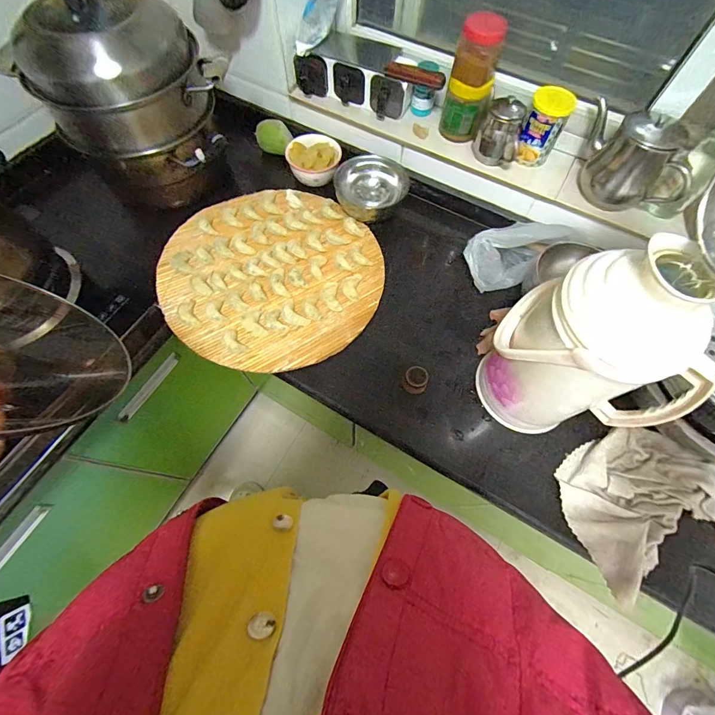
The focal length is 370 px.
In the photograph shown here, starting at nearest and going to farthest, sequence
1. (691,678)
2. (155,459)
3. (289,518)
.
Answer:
(289,518) < (155,459) < (691,678)

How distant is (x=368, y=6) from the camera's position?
0.873 m

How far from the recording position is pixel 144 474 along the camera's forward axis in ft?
2.760

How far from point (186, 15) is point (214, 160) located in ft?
1.469

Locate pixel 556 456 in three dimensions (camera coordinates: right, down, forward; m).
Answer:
(0.329, 0.161, 0.613)

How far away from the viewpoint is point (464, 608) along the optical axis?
21.3 cm

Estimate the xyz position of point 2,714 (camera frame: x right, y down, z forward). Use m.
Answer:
(-0.166, 0.166, 0.187)

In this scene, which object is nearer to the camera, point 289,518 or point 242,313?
point 289,518

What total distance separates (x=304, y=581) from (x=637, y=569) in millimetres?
550

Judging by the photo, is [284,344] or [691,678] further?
[691,678]

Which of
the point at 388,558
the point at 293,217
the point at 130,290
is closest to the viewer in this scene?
the point at 388,558

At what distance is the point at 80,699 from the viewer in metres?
0.182

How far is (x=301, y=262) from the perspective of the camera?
0.726 meters

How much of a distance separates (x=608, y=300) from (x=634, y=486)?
378 mm

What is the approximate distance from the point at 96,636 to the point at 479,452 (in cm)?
53.5

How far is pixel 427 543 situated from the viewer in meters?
0.253

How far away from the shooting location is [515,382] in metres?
0.535

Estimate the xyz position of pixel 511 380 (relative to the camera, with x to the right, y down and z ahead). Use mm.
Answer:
(229, 31, 543)

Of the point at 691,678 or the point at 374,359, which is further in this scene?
the point at 691,678

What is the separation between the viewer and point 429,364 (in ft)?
2.208

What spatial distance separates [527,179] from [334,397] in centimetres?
59.8

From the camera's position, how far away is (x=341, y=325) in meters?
0.684

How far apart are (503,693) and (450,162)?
80.3cm
